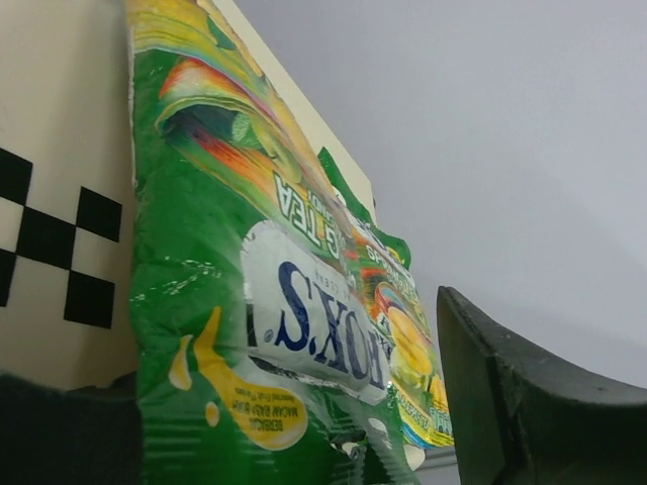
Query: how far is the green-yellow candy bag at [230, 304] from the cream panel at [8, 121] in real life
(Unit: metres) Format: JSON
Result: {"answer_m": 0.074}
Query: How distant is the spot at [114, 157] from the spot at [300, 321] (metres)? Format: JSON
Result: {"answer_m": 0.079}
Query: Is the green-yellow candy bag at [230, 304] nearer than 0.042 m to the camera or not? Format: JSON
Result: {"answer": false}
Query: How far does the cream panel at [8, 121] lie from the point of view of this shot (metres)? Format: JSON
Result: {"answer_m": 0.107}
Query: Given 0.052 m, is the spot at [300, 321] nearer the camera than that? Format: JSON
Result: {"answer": false}
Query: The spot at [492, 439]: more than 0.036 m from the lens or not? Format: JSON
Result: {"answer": true}
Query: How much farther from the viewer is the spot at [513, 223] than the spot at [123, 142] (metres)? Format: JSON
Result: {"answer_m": 0.352}
